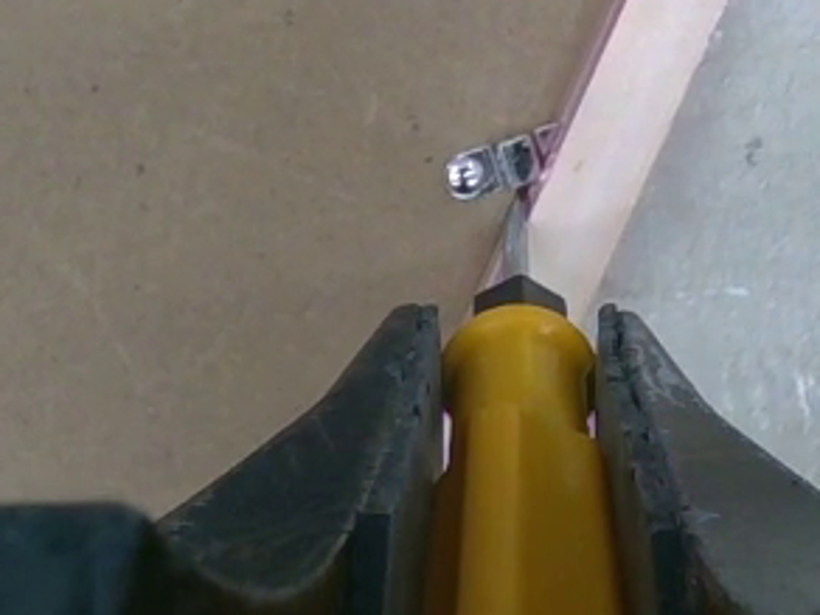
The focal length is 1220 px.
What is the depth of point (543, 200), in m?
0.193
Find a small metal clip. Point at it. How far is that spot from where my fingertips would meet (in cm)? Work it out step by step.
Where the fingertips would meet: pixel (526, 348), depth ≈ 14.8 cm
Small metal clip: pixel (490, 169), depth ≈ 19.9 cm
Ahead = object depth − fingertip depth = 19.9 − 14.8 = 5.1 cm
Right of the fingertips ≈ -0.7 cm
Down from the fingertips ≈ -2.0 cm
Distance = √(ahead² + right² + down²) = √(5.1² + (-0.7)² + (-2.0)²) = 5.5 cm
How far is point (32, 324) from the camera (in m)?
0.191
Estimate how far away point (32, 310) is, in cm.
19.1
